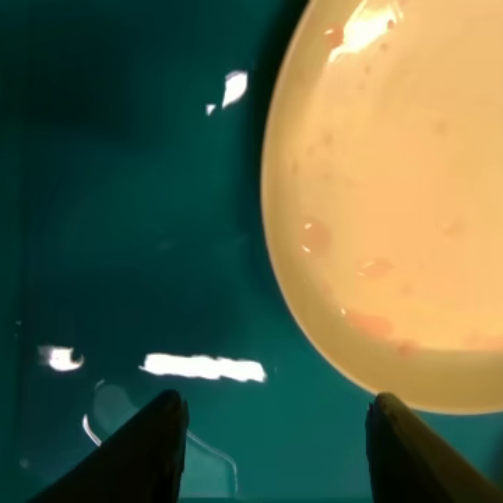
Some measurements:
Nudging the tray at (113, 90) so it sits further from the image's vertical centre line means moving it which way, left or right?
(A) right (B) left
(B)

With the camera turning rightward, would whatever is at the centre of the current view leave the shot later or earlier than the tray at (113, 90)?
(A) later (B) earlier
(A)

